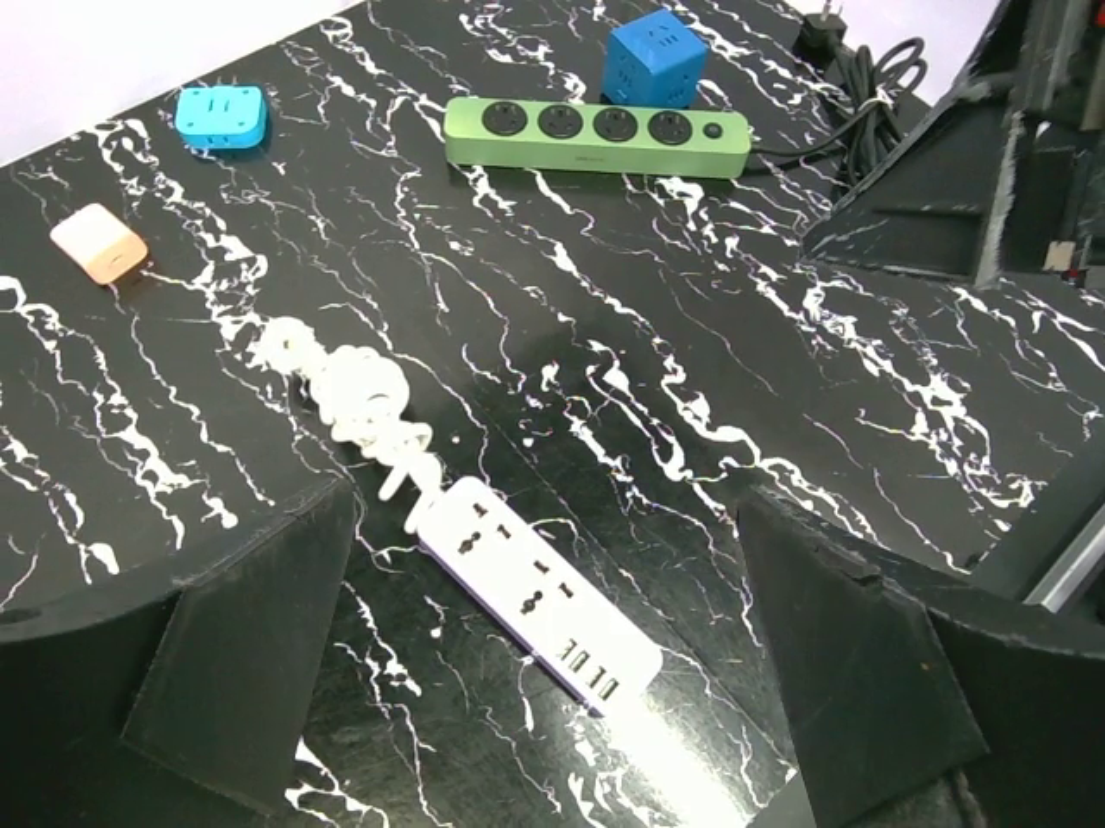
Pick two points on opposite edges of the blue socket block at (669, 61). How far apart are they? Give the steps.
Real span ≈ 8.2 cm
Endpoints: (606, 52), (704, 66)
Span in the image = √((704 − 606)² + (66 − 52)²) = 99 px
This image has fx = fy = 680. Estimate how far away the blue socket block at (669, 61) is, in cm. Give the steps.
Depth = focal length × real span / span in the image = 680 × 8.2 / 99 = 56.3 cm
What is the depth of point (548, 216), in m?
0.539
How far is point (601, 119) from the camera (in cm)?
54.5
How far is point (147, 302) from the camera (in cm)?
48.6
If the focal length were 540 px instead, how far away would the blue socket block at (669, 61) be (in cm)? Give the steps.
Depth = focal length × real span / span in the image = 540 × 8.2 / 99 = 44.7 cm
